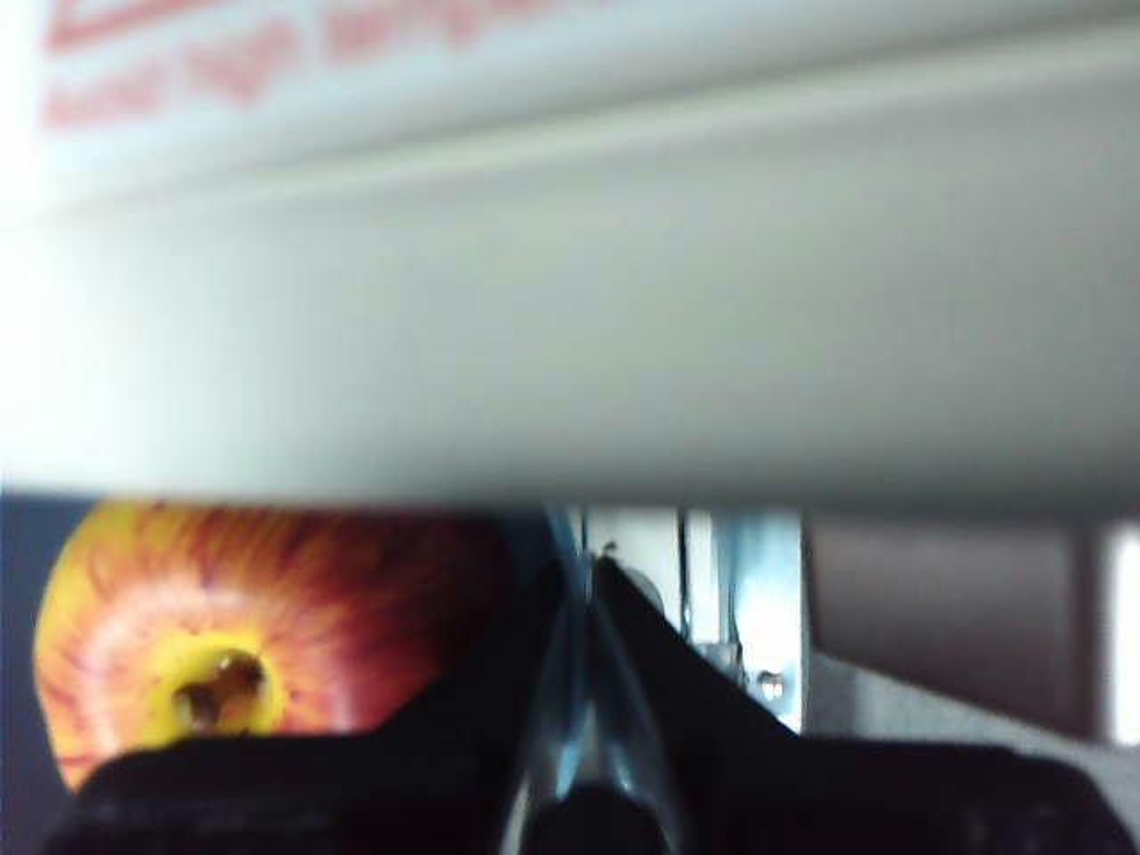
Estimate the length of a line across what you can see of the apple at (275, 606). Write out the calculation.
Real size ≈ 7.7 cm
Opposite edges: (35, 654), (508, 560)
Size in pixels = sqrt((508 - 35)^2 + (654 - 560)^2) = 482 px
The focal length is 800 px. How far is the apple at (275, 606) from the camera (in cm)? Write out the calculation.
Distance = focal length * real size / size in pixels = 800 * 7.7 / 482 = 12.8 cm
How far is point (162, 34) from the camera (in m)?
0.183
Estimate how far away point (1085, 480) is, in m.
0.119
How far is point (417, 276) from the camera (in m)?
0.150
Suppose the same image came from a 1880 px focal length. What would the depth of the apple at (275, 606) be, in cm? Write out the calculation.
Distance = focal length * real size / size in pixels = 1880 * 7.7 / 482 = 30.0 cm
